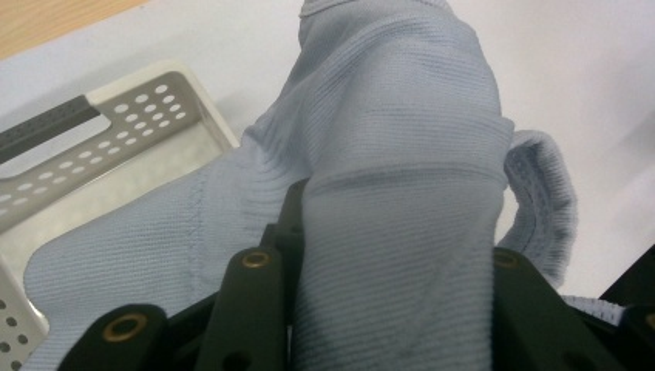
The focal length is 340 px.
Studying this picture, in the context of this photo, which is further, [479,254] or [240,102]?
[240,102]

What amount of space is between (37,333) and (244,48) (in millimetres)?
291

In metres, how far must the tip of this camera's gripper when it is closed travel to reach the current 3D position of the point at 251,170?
0.064

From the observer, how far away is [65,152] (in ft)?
0.779

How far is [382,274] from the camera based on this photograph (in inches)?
2.77

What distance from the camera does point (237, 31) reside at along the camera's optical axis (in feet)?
1.068

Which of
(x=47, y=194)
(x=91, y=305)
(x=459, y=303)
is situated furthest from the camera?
(x=47, y=194)

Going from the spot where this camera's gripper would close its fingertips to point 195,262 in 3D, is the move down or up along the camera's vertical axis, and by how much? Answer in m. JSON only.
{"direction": "down", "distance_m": 0.021}

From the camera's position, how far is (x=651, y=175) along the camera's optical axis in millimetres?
399

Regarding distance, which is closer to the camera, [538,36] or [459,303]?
[459,303]

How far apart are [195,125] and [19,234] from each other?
0.530ft

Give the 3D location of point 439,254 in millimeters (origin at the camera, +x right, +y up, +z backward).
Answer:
(24, -15, -70)

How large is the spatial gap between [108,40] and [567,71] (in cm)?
49.5

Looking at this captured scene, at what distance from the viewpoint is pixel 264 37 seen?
0.330 meters

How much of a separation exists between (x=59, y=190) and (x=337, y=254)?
0.291 meters

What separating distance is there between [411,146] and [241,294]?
5.2 centimetres

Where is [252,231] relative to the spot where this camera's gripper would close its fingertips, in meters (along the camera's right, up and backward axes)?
(-0.041, -0.012, -0.026)

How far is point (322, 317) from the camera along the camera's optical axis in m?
0.070

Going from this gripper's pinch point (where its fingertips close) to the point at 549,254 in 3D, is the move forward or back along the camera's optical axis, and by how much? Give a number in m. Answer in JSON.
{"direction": "forward", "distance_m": 0.022}

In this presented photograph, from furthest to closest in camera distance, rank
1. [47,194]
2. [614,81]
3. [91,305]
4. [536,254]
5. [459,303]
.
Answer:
1. [614,81]
2. [47,194]
3. [536,254]
4. [91,305]
5. [459,303]

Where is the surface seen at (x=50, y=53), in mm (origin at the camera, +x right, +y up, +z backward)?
(-242, 115, -291)

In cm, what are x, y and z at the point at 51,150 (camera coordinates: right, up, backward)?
(-20.4, 2.5, -24.7)

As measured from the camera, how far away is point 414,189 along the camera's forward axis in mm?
79

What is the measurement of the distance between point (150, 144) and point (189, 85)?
0.288ft

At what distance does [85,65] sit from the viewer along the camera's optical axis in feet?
0.966

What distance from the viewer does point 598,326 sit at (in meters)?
0.064

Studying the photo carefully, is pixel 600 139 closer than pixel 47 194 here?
No
